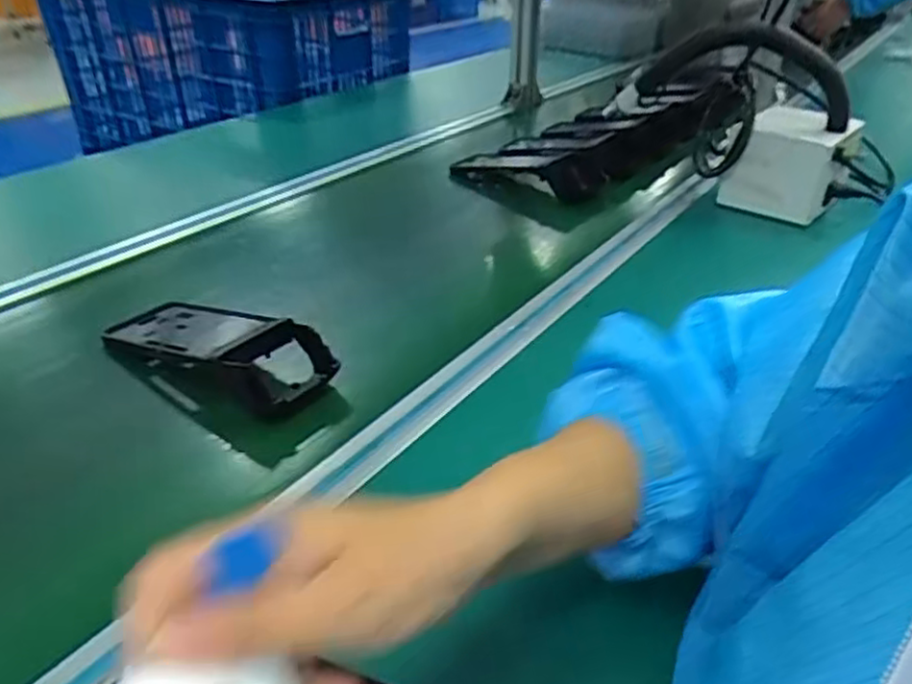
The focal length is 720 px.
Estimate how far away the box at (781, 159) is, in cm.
90.6
